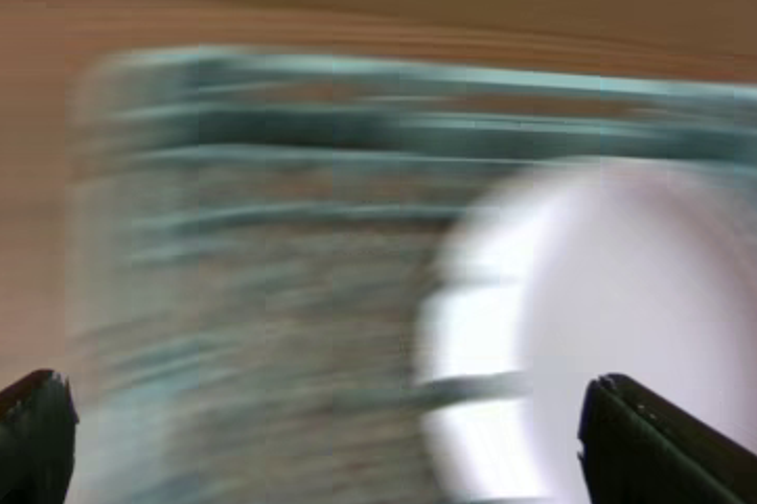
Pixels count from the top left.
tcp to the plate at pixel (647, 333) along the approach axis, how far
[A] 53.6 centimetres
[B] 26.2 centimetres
B
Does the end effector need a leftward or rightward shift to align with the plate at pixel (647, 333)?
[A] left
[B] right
B
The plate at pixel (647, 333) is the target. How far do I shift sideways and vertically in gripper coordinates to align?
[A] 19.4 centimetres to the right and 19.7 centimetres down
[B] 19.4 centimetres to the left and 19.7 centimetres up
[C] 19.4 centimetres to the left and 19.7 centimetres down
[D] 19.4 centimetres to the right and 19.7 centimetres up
A
